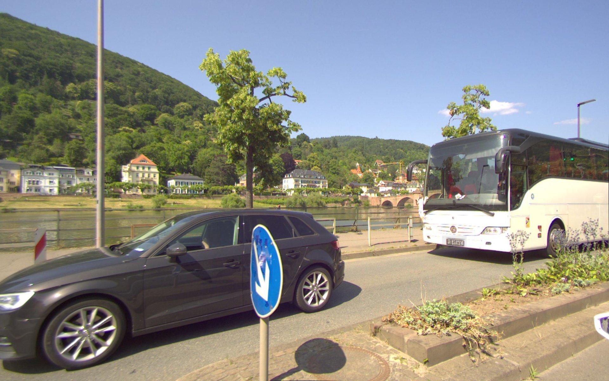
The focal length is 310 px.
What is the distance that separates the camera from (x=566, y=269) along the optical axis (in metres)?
4.95

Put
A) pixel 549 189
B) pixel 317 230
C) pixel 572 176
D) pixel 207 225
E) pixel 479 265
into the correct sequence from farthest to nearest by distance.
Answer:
pixel 572 176 → pixel 549 189 → pixel 479 265 → pixel 317 230 → pixel 207 225

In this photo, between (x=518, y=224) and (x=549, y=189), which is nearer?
(x=518, y=224)

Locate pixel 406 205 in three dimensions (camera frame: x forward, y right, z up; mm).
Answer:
(15821, 5058, -621)

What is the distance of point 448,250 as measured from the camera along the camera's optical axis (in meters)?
9.96

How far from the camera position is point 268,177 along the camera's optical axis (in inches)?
440

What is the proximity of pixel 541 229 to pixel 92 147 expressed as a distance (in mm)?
10876

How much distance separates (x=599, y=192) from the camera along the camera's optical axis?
10.4 meters

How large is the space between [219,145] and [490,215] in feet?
28.1

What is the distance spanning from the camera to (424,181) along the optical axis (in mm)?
9756

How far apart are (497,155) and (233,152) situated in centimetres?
724

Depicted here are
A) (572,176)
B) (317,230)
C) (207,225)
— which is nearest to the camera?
(207,225)

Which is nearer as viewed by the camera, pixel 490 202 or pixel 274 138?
pixel 490 202

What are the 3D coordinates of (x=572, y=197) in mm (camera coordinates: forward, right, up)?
(9392, 7980, -122)

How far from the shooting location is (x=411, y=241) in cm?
1123

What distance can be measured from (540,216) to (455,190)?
232cm

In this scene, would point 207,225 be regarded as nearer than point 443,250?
Yes

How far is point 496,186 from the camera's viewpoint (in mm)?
8620

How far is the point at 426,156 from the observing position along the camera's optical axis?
32.4 ft

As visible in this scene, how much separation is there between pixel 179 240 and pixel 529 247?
8.55m

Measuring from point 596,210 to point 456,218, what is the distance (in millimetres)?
5797

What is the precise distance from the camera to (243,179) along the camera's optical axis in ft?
34.0

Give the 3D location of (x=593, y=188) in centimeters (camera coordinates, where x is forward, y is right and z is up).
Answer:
(1017, 934, 15)
